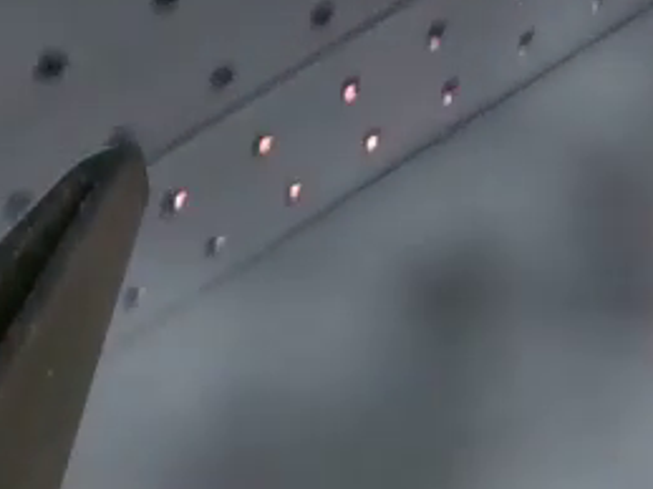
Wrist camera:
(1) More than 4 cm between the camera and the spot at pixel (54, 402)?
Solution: Yes
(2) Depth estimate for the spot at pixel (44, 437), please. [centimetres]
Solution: About 9.9 cm
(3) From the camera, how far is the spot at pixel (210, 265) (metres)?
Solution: About 0.212 m
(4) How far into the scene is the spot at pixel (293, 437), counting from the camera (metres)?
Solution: About 0.204 m
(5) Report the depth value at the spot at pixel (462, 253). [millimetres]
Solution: About 215 mm
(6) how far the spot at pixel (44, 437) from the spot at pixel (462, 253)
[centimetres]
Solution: About 13.6 cm
